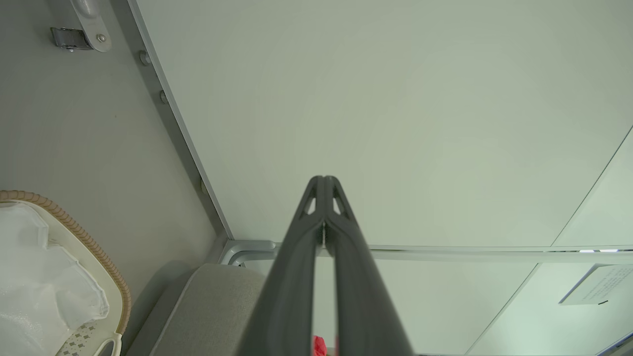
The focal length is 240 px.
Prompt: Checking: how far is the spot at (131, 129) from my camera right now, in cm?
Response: I'd say 56.5 centimetres.

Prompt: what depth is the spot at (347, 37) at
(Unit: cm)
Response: About 49.2 centimetres.

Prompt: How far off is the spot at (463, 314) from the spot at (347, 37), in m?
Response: 1.317 metres or so.

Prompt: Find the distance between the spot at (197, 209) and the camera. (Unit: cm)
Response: 81.9 centimetres or so.

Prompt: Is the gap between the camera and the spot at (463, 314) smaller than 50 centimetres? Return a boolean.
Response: False

